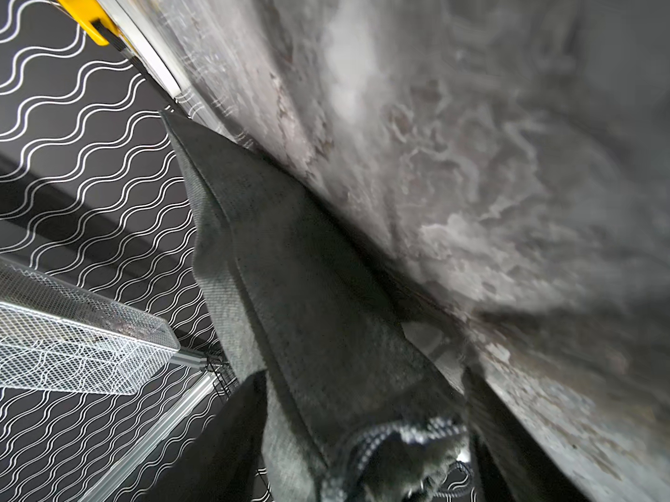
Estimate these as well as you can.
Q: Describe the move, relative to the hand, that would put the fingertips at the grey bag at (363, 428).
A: Left 0.1 cm; down 0.5 cm; back 0.7 cm
